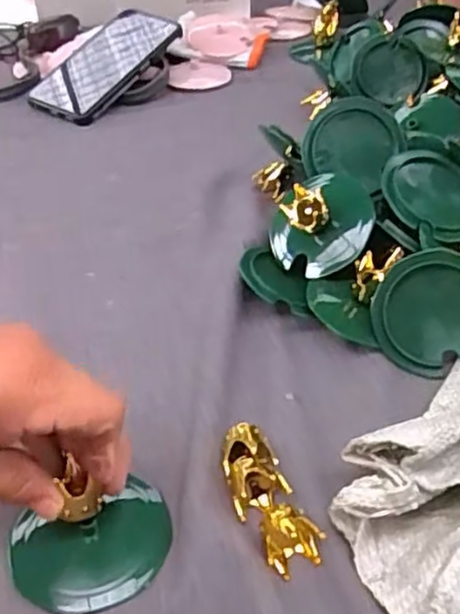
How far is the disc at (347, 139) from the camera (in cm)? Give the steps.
Endpoints: (310, 122), (403, 149)
Physical size: about 6.8 cm
Size in the image = sqrt((403 - 310)^2 + (149 - 122)^2) = 97 px
Focal length: about 700 px
Distance from the camera = focal length * physical size / size in the image = 700 * 6.8 / 97 = 49.1 cm
